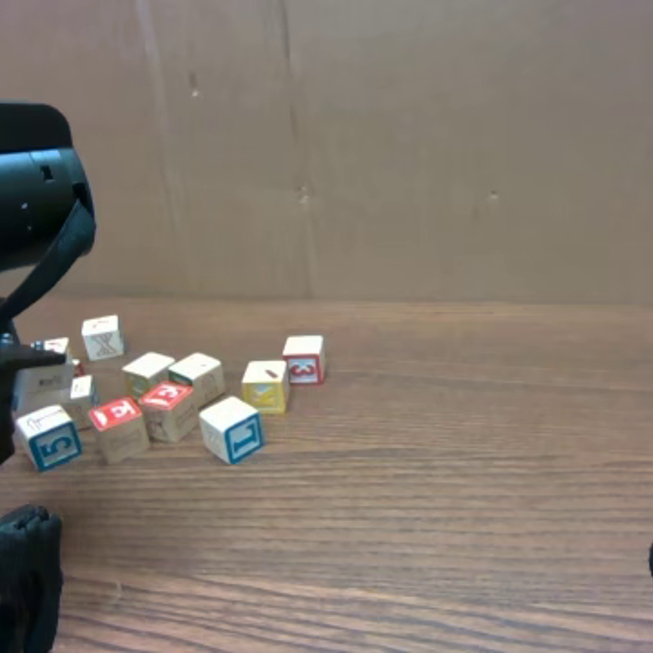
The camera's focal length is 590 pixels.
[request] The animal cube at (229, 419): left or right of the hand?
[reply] left
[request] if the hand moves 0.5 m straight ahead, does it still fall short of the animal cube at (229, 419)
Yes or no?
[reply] no
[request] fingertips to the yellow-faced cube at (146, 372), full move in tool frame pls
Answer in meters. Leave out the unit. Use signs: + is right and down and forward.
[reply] [-0.179, 0.154, 0.329]
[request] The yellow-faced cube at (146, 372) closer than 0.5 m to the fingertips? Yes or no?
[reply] yes
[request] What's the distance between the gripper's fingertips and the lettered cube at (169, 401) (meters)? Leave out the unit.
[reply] 0.357
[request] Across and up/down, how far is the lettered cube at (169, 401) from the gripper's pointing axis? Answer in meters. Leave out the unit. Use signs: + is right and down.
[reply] [-0.147, 0.154]
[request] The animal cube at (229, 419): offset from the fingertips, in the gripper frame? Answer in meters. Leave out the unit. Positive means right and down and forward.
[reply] [-0.098, 0.152, 0.261]
